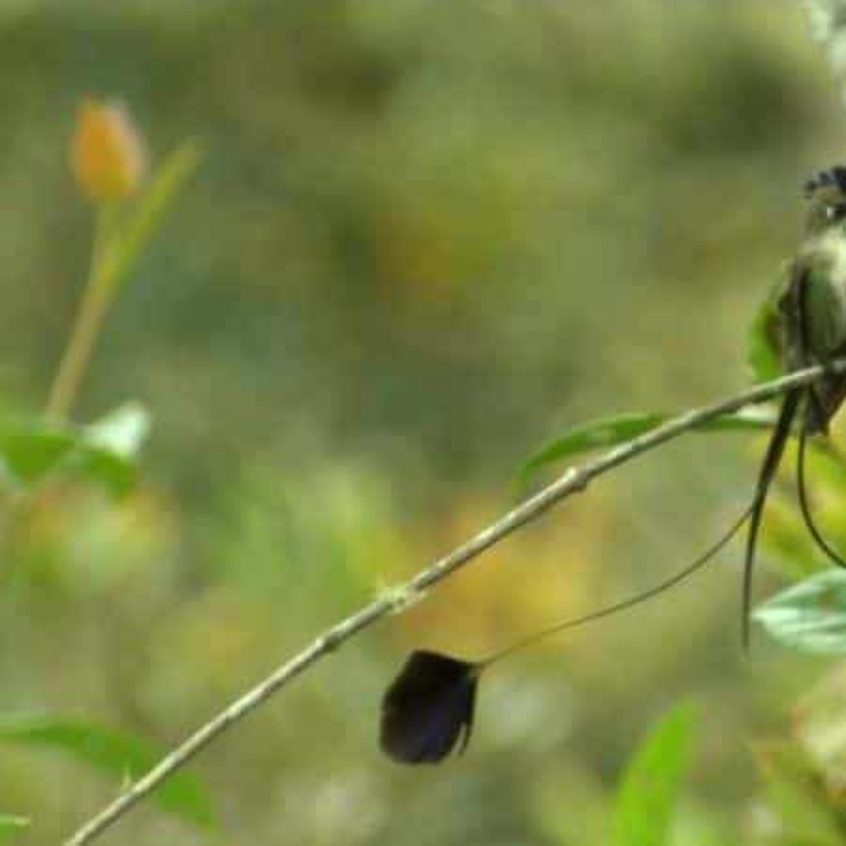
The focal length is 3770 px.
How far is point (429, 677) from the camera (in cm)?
70.5
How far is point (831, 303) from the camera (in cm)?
74.0
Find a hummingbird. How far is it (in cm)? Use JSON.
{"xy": [803, 337], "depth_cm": 74.8}
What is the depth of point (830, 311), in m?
0.74
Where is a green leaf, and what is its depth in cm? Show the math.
Location: (625, 433)
Opposite edges: (512, 474), (767, 410)
Apparent span = √((767 - 512)² + (474 - 410)²) = 263 px
Physical span ≈ 5.2 cm
Depth = focal length · physical span / apparent span = 3770 · 5.2 / 263 = 74.5 cm
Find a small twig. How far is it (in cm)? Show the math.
Location: (85, 320)
Opposite edges: (59, 420), (113, 207)
Apparent span = √((113 - 59)² + (420 - 207)²) = 220 px
Physical span ≈ 5.4 cm
Depth = focal length · physical span / apparent span = 3770 · 5.4 / 220 = 92.5 cm
